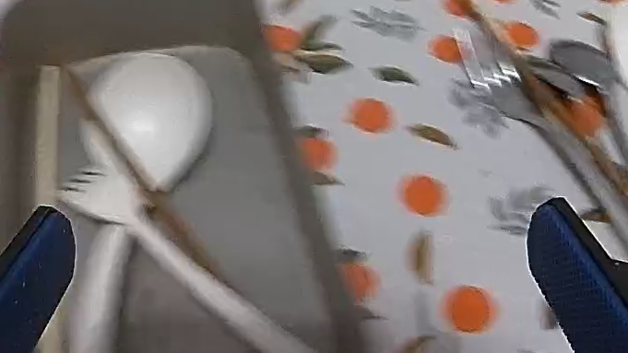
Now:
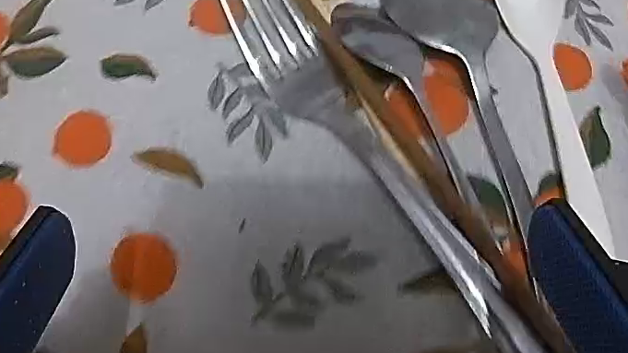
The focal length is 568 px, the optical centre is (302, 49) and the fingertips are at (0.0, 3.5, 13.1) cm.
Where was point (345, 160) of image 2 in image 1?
[541, 143]
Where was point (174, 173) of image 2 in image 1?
[436, 141]
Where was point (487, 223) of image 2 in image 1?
[623, 189]
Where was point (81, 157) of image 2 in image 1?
[370, 126]
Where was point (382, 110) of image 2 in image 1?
[564, 115]
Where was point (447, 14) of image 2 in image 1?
[589, 65]
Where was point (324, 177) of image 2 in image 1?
[530, 151]
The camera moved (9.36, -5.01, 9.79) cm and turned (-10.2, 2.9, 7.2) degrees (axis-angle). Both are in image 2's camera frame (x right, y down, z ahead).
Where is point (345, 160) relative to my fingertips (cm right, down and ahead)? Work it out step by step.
Match in image 1: (541, 143)
Lens distortion: too large to triangulate
Estimated depth ~ 17.7 cm
Right of the camera = (x - centre x) * depth / focal length = (345 - 302) * 17.7 / 568 = 1.3 cm
Down from the camera = (y - centre y) * depth / focal length = (160 - 49) * 17.7 / 568 = 3.5 cm
From the fingertips = (right, down, depth) - fingertips = (1.3, 3.5, 17.7) - (0.0, 3.5, 13.1) = (1.3, 0.0, 4.6) cm
Between the fingers? no
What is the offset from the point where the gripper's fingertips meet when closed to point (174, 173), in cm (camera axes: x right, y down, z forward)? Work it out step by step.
Match in image 1: (436, 141)
Lens distortion: small
With the camera's turn undone = (436, 141) rotated by (10.2, -2.9, -7.2) degrees = (409, 24)
Shift in x = 409 - 174 = 235 px
Pixels from centre = 409 - 302 = 107 px
Depth = (focal length * move right - pixels from centre * move ahead) / shift = (568 * 9.36 - 107 * 9.79) / 235 = (5316.48 - 1047.53) / 235 = 4268.95 / 235 = 18.2 cm
Right of the camera ~ -4.2 cm
Down from the camera ~ 4.1 cm
From the fingertips = (right, down, depth) - fingertips = (-4.2, 4.1, 18.2) - (0.0, 3.5, 13.1) = (-4.2, 0.6, 5.1) cm
Between the fingers? no
